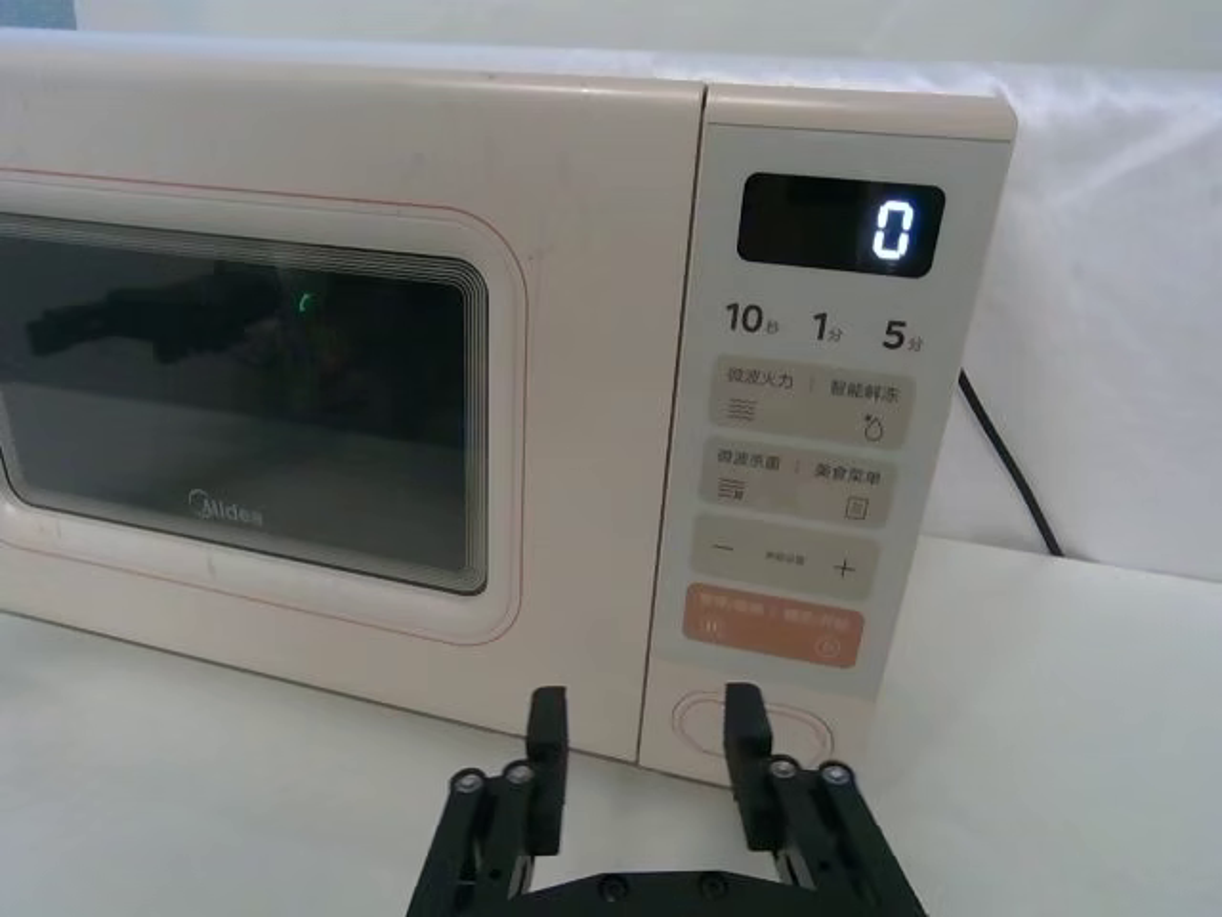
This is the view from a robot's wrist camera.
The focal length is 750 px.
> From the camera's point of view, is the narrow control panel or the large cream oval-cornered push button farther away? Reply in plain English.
Of the large cream oval-cornered push button and the narrow control panel, the camera is farther from the large cream oval-cornered push button.
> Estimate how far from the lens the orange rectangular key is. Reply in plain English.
The distance from the camera to the orange rectangular key is 25 centimeters.
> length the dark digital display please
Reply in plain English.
The physical length of the dark digital display comes to roughly 5 centimeters.
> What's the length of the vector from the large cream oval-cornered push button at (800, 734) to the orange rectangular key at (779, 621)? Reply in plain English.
The Euclidean distance from the large cream oval-cornered push button to the orange rectangular key measures 5 centimeters.
